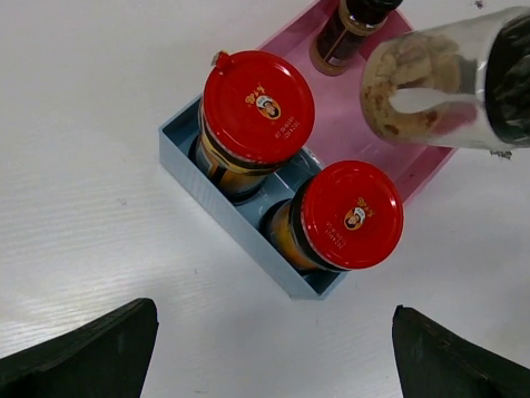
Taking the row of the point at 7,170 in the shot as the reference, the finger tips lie below it.
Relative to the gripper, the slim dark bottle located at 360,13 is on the right.
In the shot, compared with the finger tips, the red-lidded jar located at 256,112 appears higher.
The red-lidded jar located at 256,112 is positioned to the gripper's left.
